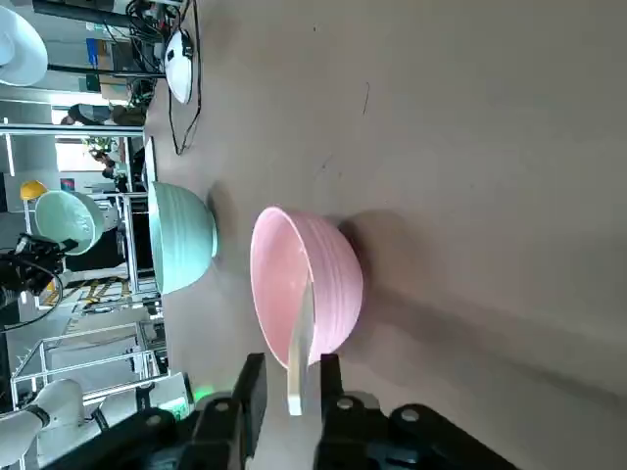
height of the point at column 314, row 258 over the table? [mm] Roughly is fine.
~53 millimetres
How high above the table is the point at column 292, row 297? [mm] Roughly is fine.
~29 millimetres
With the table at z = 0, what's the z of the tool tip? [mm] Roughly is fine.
~100 millimetres
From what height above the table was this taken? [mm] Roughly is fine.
~159 millimetres
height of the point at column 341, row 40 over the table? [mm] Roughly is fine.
~0 millimetres
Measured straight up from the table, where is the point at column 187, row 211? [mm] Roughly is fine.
~53 millimetres
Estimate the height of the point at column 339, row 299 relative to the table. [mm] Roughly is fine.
~38 millimetres
